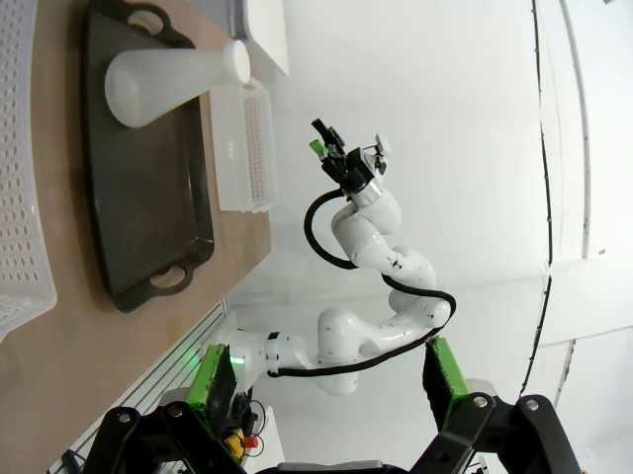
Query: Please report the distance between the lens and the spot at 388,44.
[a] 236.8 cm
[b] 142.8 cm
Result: [b]
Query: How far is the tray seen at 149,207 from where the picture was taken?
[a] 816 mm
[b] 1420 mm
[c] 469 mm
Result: [c]
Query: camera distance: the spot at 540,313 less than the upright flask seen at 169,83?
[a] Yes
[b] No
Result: [b]
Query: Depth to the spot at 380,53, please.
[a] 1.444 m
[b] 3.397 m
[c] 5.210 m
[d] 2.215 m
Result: [a]
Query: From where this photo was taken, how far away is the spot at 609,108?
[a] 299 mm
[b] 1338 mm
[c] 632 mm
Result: [b]
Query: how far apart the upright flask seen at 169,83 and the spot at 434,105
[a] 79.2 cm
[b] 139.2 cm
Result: [b]
